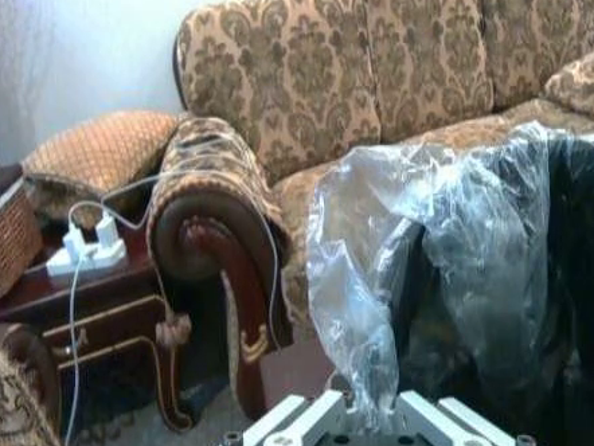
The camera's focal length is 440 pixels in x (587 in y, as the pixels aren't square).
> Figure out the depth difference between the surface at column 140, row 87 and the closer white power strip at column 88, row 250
0.61 meters.
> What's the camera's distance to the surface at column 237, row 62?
1.68 meters.
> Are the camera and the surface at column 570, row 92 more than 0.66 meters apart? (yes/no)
Yes.
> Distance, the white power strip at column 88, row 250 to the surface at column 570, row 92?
1.77 meters.
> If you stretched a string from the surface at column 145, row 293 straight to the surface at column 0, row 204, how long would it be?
0.43 meters.
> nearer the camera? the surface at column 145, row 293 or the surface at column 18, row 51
The surface at column 145, row 293.
